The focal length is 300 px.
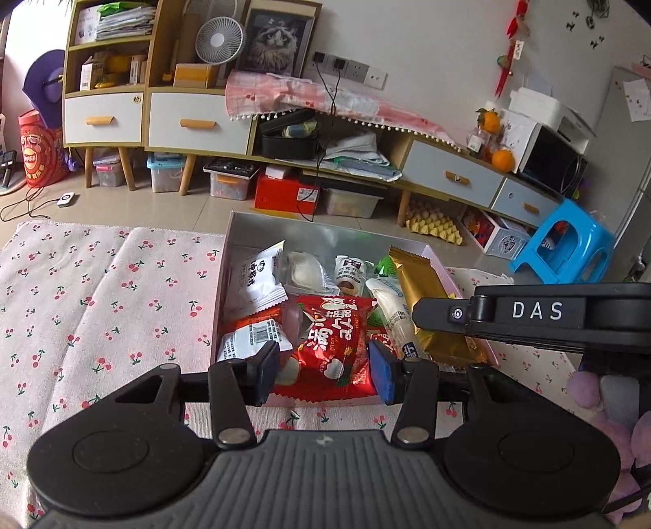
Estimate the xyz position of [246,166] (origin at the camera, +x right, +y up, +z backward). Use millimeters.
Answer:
(-262, 380, -979)

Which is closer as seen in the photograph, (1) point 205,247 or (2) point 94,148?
(1) point 205,247

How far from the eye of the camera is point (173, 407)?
7.3 centimetres

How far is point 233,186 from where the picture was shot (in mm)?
1018

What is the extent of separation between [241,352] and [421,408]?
0.423 feet

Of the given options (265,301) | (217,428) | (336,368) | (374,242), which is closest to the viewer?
(217,428)

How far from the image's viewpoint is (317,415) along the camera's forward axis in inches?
8.27

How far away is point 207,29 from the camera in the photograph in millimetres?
708

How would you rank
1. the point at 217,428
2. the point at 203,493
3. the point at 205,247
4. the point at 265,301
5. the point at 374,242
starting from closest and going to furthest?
the point at 203,493 → the point at 217,428 → the point at 265,301 → the point at 205,247 → the point at 374,242

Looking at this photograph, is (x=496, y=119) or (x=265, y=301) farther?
(x=496, y=119)

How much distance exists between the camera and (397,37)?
2.979ft

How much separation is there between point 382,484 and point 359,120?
3.326ft

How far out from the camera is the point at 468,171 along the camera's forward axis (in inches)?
40.83

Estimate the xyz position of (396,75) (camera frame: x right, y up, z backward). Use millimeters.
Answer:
(305, 829, -1020)

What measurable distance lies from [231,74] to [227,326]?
3.174 feet

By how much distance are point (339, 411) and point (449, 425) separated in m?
0.103

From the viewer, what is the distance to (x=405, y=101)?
1092 millimetres

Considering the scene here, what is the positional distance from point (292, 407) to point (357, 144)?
0.972 meters

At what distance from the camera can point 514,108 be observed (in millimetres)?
1008

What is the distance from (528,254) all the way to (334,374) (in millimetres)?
1374

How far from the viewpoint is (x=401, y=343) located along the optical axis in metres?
0.210

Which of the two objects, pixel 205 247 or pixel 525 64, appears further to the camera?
pixel 525 64

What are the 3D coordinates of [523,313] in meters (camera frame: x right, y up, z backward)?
(0.064, -0.012, -0.081)
